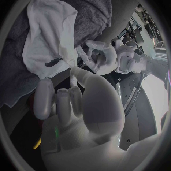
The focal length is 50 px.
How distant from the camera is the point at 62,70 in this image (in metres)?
0.206

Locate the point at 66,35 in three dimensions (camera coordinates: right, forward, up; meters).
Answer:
(-0.040, 0.081, 0.086)

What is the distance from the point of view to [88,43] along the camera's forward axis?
5.76 inches

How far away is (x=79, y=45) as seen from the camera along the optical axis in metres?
0.144

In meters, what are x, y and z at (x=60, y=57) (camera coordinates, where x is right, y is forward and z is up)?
(-0.078, 0.134, 0.070)

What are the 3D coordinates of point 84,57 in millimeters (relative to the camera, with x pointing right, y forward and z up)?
(-2, 174, 86)

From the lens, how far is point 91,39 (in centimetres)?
16.7

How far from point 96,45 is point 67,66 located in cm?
14.8

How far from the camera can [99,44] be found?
0.140 m

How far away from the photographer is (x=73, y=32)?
0.271ft

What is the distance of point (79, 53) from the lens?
16.5 cm

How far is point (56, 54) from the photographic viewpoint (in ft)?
0.354

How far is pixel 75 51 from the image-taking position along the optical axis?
0.496 ft
